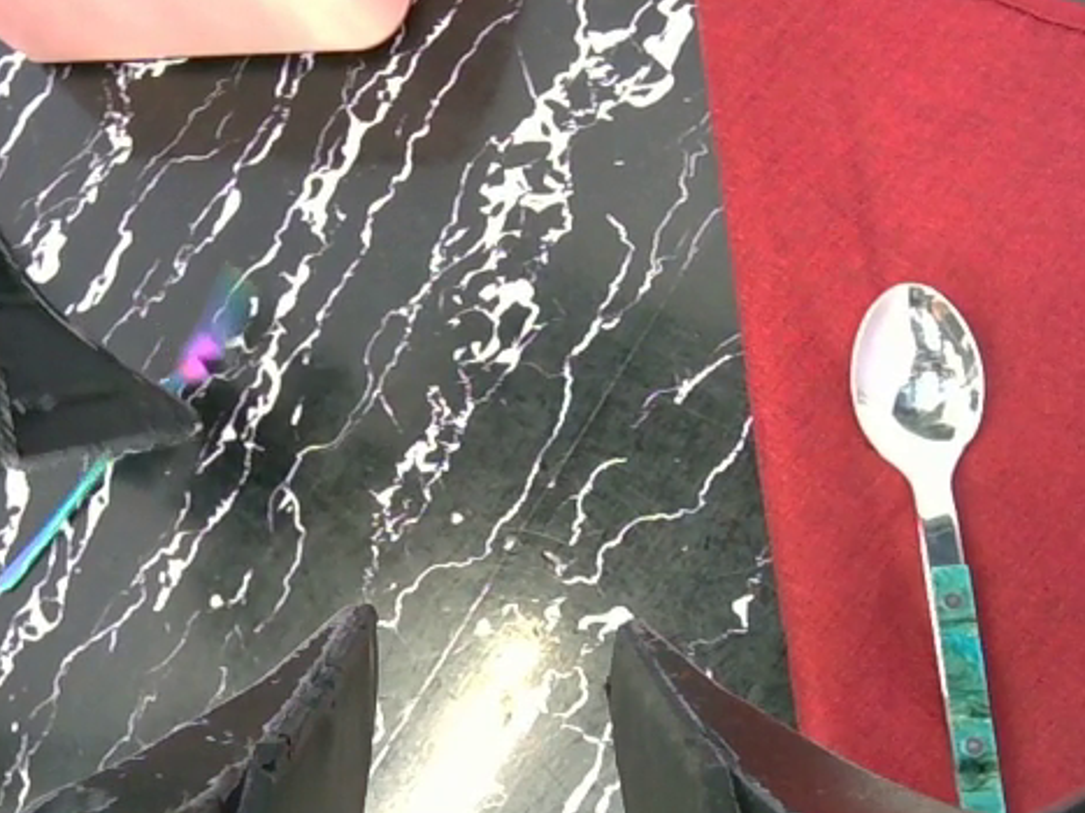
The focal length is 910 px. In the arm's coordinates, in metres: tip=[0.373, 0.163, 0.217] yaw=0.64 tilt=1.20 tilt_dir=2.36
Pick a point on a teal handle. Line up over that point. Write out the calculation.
Teal handle: at (963, 665)
Going straight down, the gripper lands at: (694, 725)
Gap right in the picture ≈ 0.089 m
Gap up in the picture ≈ 0.015 m
Picture right, in the arm's axes = (cos(yaw), sin(yaw)) = (cos(0.64), sin(0.64)) = (0.802, 0.597)
Picture up, in the arm's axes = (-sin(yaw), cos(yaw)) = (-0.597, 0.802)
Move = gap right * picture right + gap up * picture up = 0.089 * (0.802, 0.597) + 0.015 * (-0.597, 0.802) = (0.062, 0.065) m
New position = tip + move = (0.373, 0.163) + (0.062, 0.065) = (0.435, 0.228) m
Length of the move = sqrt(0.062^2 + 0.065^2) = 0.090 m
Lined up before moving (within 0.02 m)? 0.090 >= 0.02, so no
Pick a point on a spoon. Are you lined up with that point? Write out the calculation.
Spoon: at (916, 358)
Going straight down, the gripper lands at: (694, 725)
Gap right in the picture ≈ 0.090 m
Gap up in the picture ≈ 0.119 m
Picture right, in the arm's axes = (cos(yaw), sin(yaw)) = (cos(0.64), sin(0.64)) = (0.802, 0.597)
Picture up, in the arm's axes = (-sin(yaw), cos(yaw)) = (-0.597, 0.802)
Move = gap right * picture right + gap up * picture up = 0.090 * (0.802, 0.597) + 0.119 * (-0.597, 0.802) = (0.001, 0.149) m
New position = tip + move = (0.373, 0.163) + (0.001, 0.149) = (0.374, 0.312) m
Length of the move = sqrt(0.001^2 + 0.149^2) = 0.149 m
Lined up (within 0.02 m)? 0.149 >= 0.02, so no
